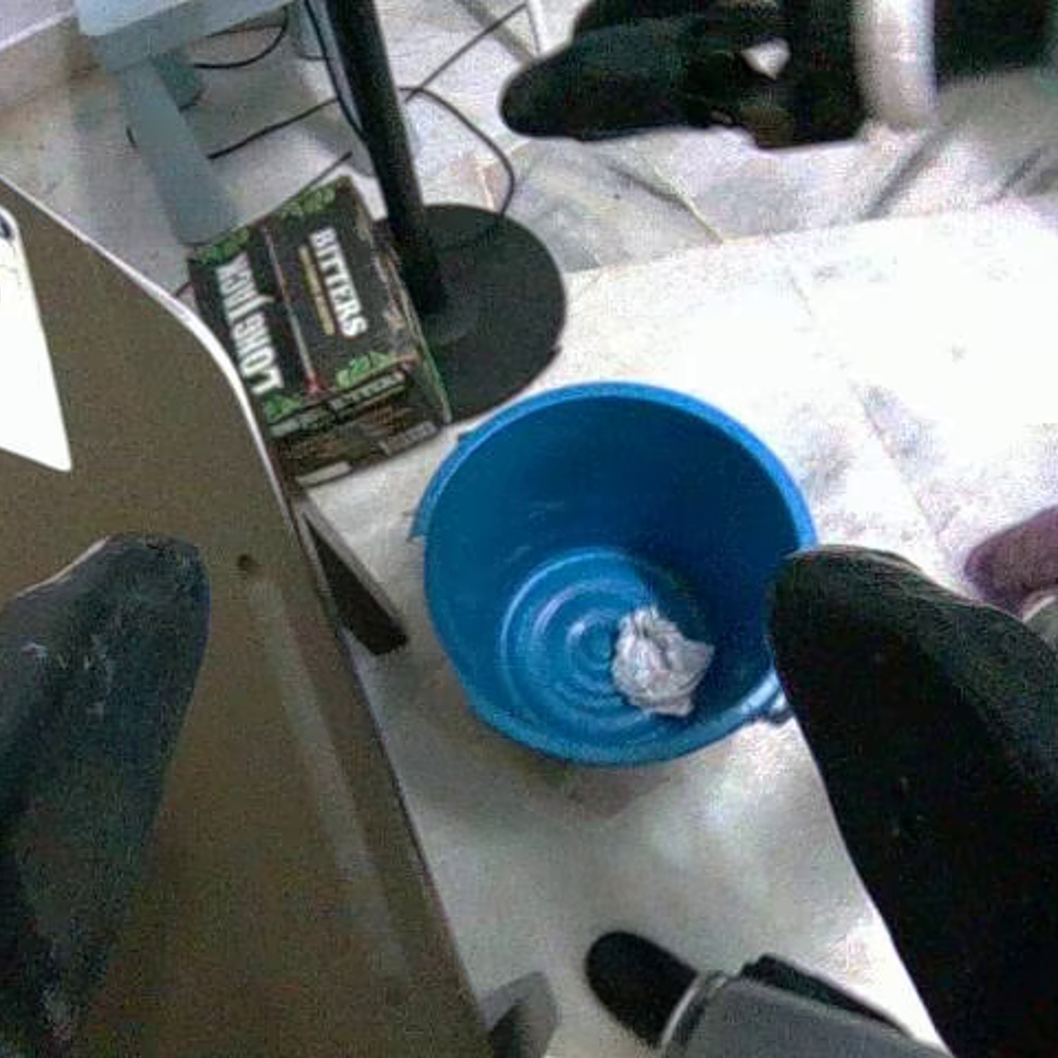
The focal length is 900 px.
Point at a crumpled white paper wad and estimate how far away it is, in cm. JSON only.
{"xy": [664, 657], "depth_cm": 78.8}
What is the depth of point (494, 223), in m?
1.003
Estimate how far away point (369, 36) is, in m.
0.701
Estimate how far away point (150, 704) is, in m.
0.085
